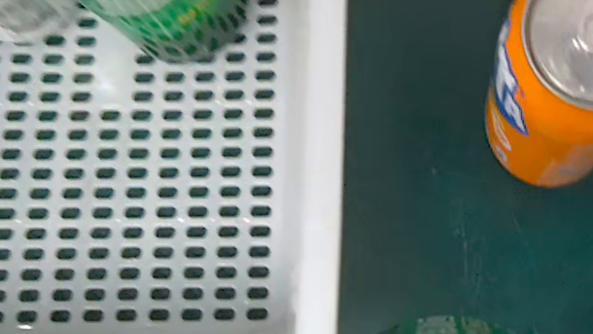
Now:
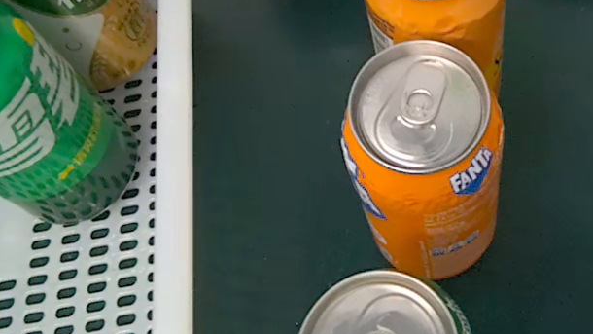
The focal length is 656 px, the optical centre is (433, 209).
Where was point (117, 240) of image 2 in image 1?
[222, 87]
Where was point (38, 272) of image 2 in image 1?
[142, 107]
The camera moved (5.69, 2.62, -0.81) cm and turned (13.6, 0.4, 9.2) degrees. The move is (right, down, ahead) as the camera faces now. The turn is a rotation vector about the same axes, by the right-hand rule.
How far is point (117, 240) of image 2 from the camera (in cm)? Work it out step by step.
In image 1: (222, 87)
Lens distortion: small, but non-square pixels can throw off triangulation
Estimated depth ≈ 36.0 cm
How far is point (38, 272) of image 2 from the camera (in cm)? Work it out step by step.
In image 1: (142, 107)
Lens distortion: small, but non-square pixels can throw off triangulation
Estimated depth ≈ 35.4 cm
